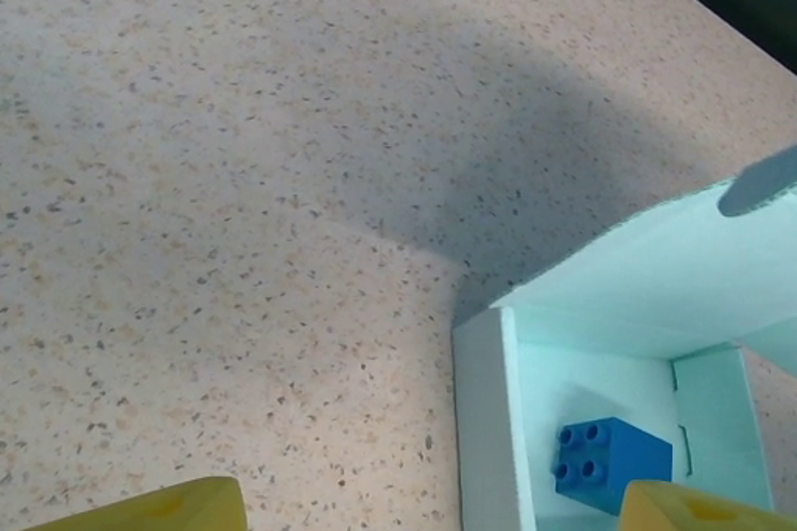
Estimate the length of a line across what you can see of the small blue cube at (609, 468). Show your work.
Actual size ≈ 4.0 cm
Edges: (595, 506), (627, 423)
Apparent size = sqrt((627 - 595)^2 + (506 - 423)^2) = 89 px
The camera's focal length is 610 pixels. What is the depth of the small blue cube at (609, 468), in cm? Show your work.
Depth = focal length * actual size / apparent size = 610 * 4.0 / 89 = 27.4 cm
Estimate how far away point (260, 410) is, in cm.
21.9
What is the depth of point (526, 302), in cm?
24.0
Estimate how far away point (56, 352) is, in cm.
19.1
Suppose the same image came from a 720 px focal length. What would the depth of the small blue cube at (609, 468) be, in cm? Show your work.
Depth = focal length * actual size / apparent size = 720 * 4.0 / 89 = 32.4 cm
